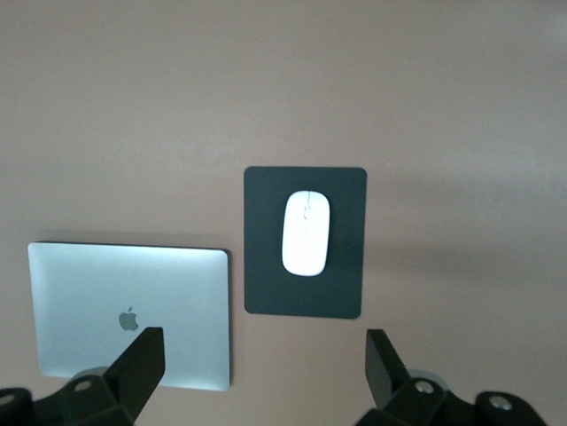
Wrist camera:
how much further does the gripper need to advance to be level with the mouse at (307, 212)
[inches]
11.4
From the wrist cam's point of view, where is the mouse at (307, 212) relative to the gripper's aim, horizontally and vertically? [inches] Use signs: + is right and up.
+1.5, +1.7
How far forward must the end effector still travel before its fingertips draw level with the laptop at (97, 293)? [inches]
13.0
What direction, left or right, puts the gripper in line with the laptop at (97, 293)?
left
